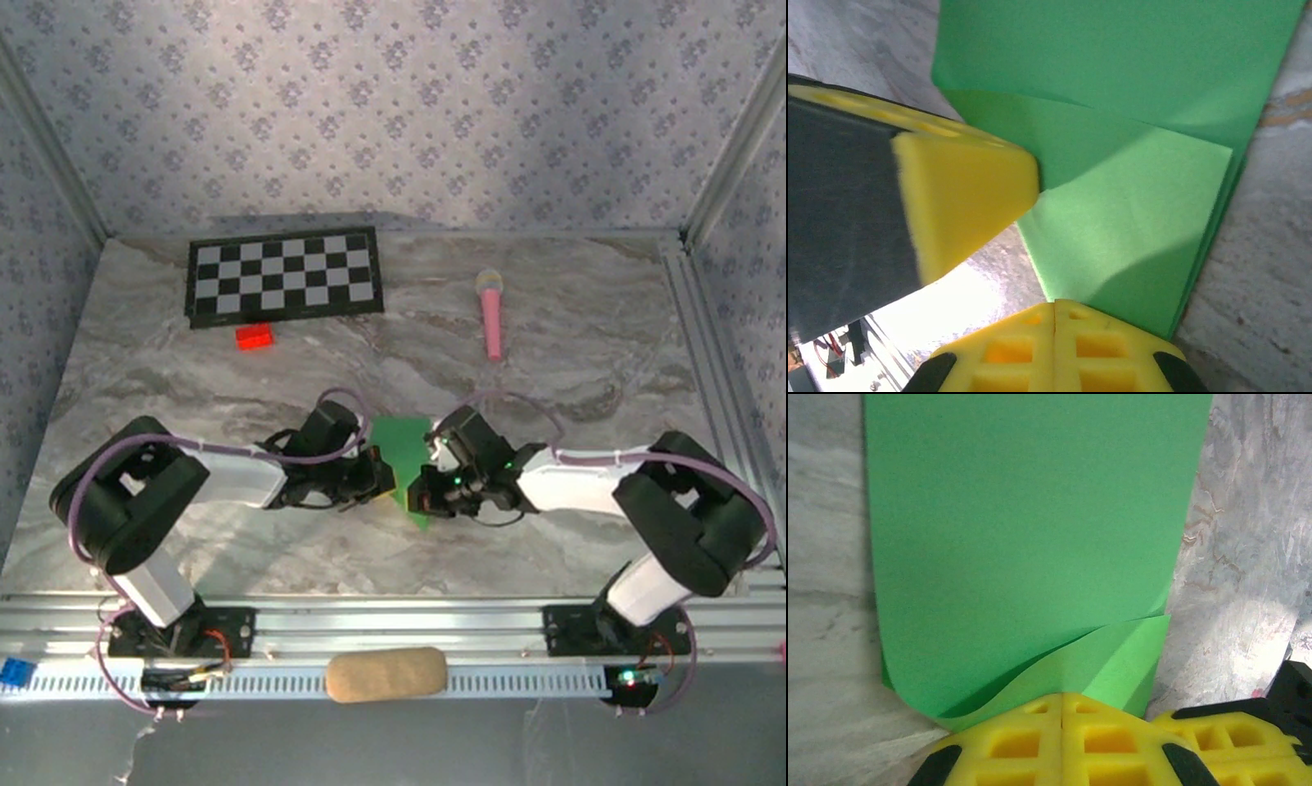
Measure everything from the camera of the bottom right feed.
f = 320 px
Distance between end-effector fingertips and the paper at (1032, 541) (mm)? 52 millimeters
